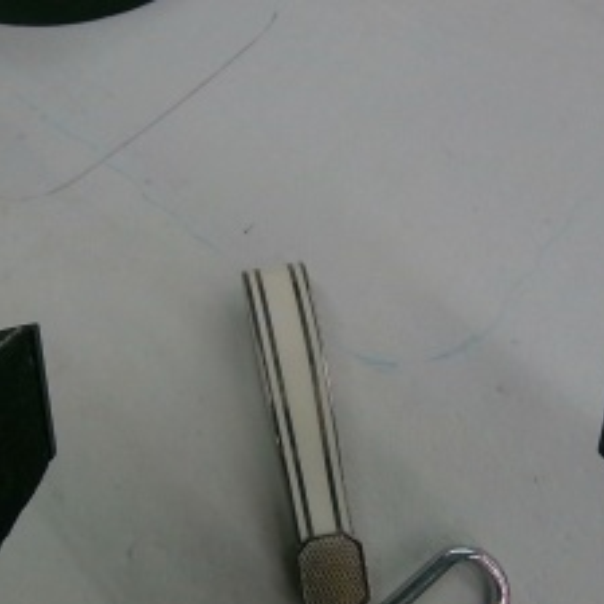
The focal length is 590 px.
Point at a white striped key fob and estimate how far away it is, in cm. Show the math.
Pixel: (285, 326)
Edge pixels: (281, 452), (336, 442)
Span in the image = √((336 − 281)² + (452 − 442)²) = 56 px
Physical span ≈ 1.5 cm
Distance from the camera = focal length × physical span / span in the image = 590 × 1.5 / 56 = 15.8 cm
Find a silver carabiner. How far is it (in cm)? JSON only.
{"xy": [497, 583], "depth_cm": 14.1}
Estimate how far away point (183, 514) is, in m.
0.15
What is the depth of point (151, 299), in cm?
17.4
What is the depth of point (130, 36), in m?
0.22
